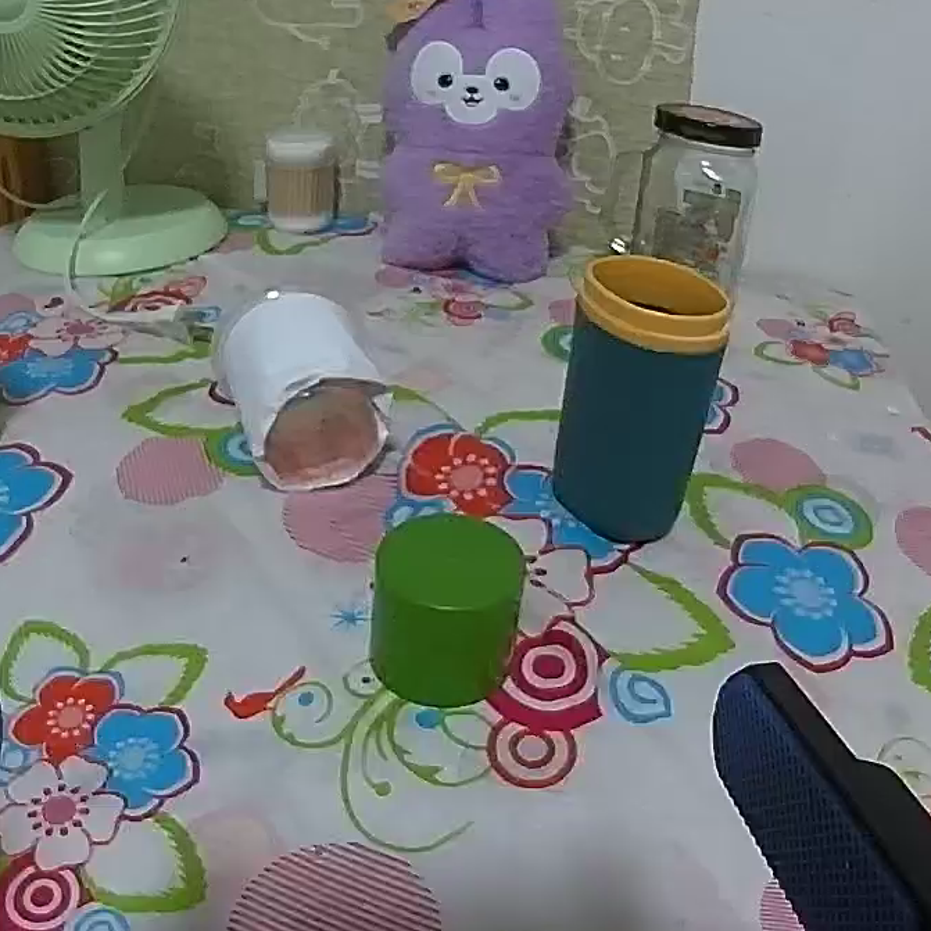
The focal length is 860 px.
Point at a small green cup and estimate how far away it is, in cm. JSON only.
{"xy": [448, 611], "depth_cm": 25.9}
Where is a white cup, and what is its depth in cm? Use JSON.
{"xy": [305, 382], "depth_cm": 35.3}
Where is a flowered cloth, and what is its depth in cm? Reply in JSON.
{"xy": [143, 562], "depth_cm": 33.9}
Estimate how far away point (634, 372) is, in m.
0.316
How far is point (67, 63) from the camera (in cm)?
49.5
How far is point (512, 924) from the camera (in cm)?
20.9
